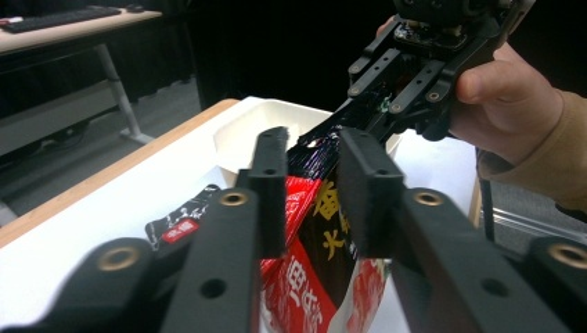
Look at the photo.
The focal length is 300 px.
Pick the nearer of the pack at (326, 229) and the spot at (54, 50). the pack at (326, 229)
Am I right that the spot at (251, 296) is closer to the camera than the spot at (406, 160), or not? Yes or no? yes
what depth is the spot at (40, 99) at roughly 68.0 inches
What is the distance between the camera and the spot at (560, 57)? roughly 31.1 inches
